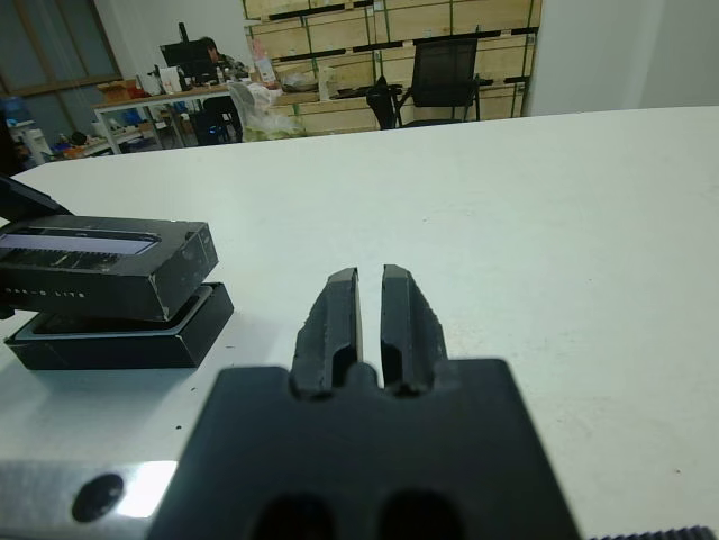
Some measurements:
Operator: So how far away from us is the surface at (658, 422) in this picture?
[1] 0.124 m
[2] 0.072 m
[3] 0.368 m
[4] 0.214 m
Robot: 1
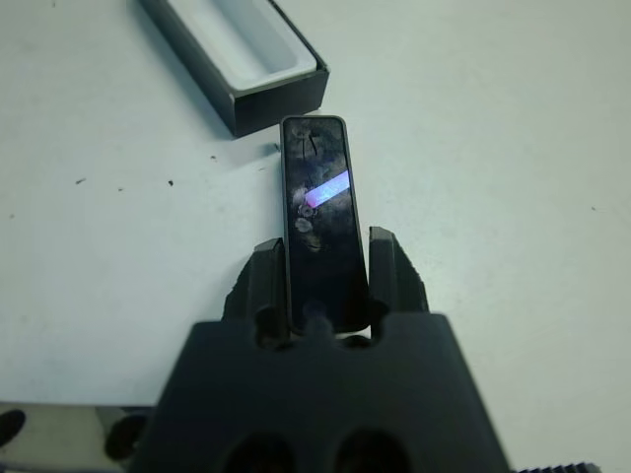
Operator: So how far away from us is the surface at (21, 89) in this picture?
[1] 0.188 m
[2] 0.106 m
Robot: 2
